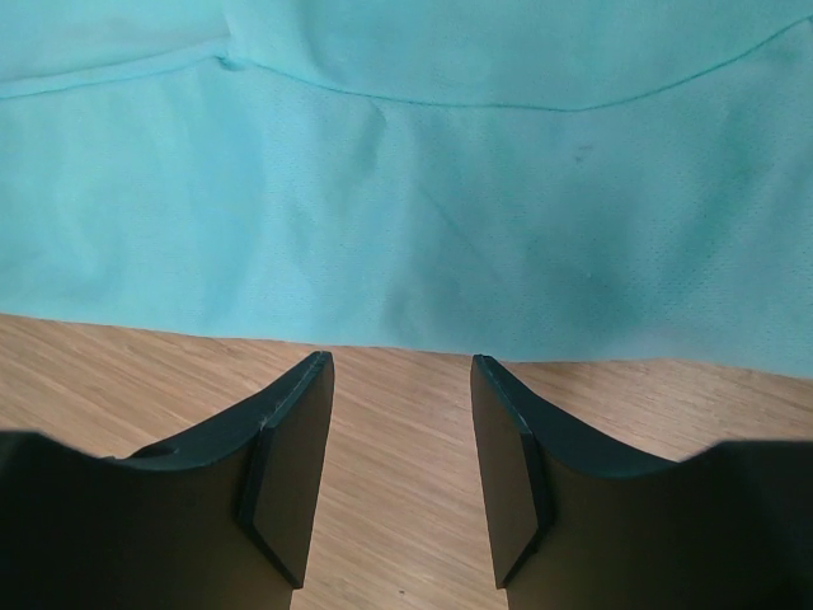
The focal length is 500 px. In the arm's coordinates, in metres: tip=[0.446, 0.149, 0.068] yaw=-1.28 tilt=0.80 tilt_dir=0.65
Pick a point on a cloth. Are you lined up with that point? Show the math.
Cloth: at (517, 178)
Spot straight below the gripper: (443, 335)
Offset right in the picture ~ 0.027 m
Offset up in the picture ~ 0.059 m
Picture right, in the arm's axes = (cos(yaw), sin(yaw)) = (cos(-1.28), sin(-1.28)) = (0.287, -0.958)
Picture up, in the arm's axes = (-sin(yaw), cos(yaw)) = (0.958, 0.287)
Move = offset right * picture right + offset up * picture up = 0.027 * (0.287, -0.958) + 0.059 * (0.958, 0.287) = (0.064, -0.009) m
Target = tip + move = (0.446, 0.149) + (0.064, -0.009) = (0.510, 0.140) m
Distance to move = sqrt(0.064**2 + (-0.009)**2) = 0.065 m
Lined up (within 0.02 m)? 0.065 >= 0.02, so no
